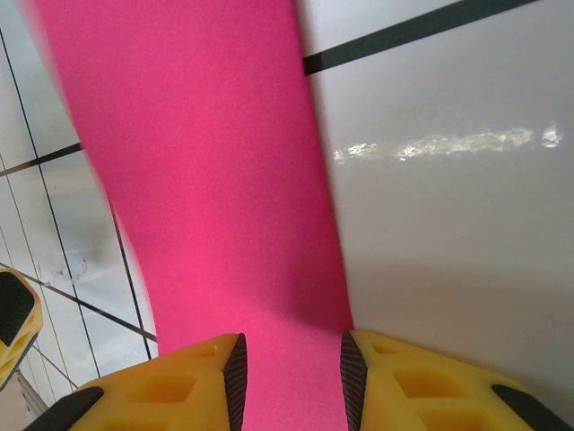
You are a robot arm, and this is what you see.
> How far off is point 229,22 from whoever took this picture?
Roughly 9.2 centimetres.
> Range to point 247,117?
Roughly 9.4 centimetres.
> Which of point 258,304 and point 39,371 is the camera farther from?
Point 39,371.
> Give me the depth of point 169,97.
Roughly 11.6 centimetres.
